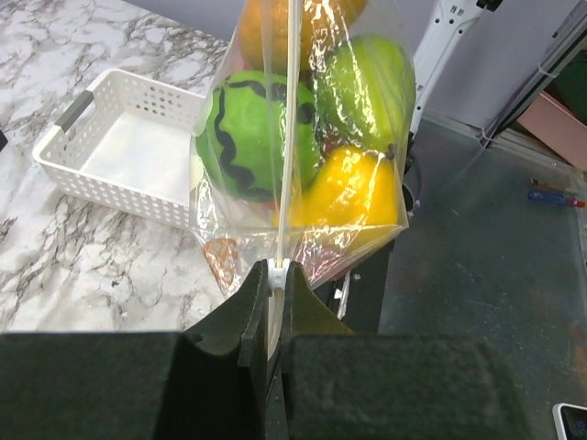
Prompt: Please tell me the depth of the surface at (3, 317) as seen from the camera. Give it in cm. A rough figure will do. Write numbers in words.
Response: Forty-three centimetres.

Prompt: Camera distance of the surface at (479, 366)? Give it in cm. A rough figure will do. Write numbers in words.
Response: Three centimetres.

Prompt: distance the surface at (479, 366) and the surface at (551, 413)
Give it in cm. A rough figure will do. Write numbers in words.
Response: Sixty-six centimetres.

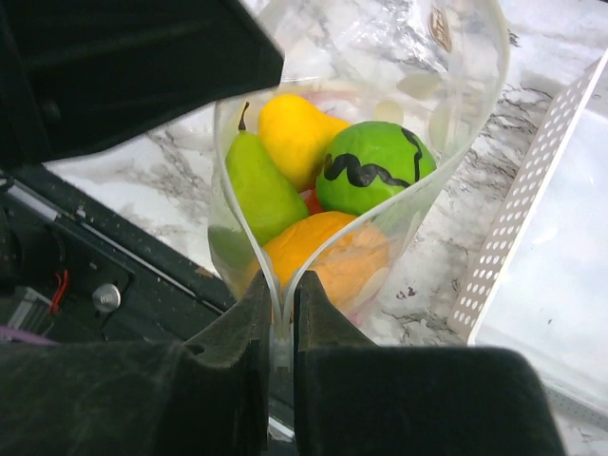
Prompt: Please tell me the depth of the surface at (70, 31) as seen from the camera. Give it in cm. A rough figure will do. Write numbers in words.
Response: Nine centimetres.

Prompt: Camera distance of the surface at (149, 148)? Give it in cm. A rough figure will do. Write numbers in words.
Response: Forty centimetres.

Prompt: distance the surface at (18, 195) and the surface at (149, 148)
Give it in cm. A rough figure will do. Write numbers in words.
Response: Sixteen centimetres.

